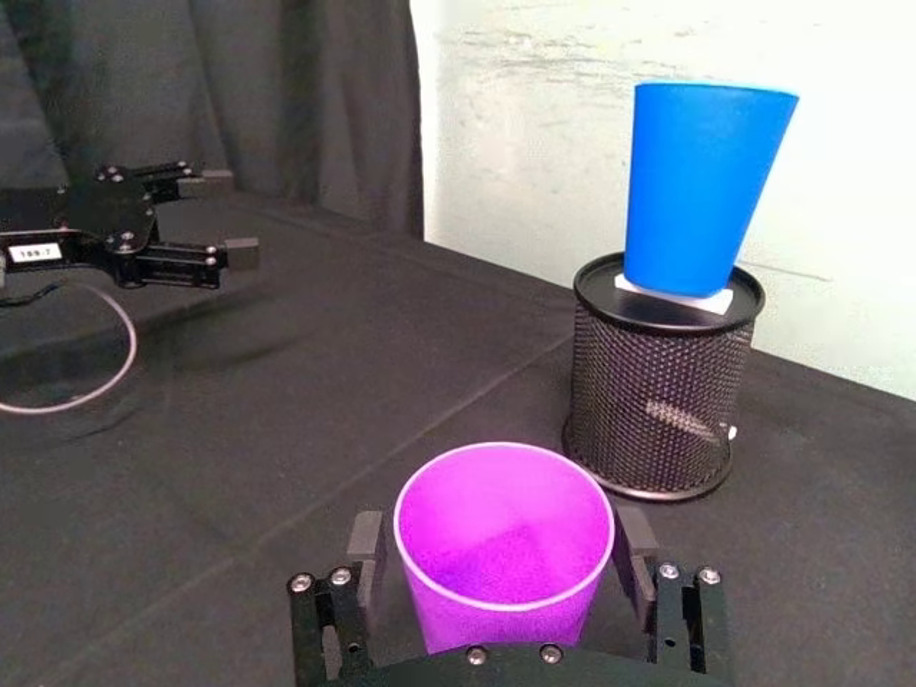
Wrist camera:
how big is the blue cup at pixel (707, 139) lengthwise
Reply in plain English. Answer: I'd guess 8.3 centimetres.
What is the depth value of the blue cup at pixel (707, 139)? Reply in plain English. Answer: Its depth is about 20.9 centimetres.
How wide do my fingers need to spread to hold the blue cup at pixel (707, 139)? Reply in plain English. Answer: Close to 5.0 centimetres.
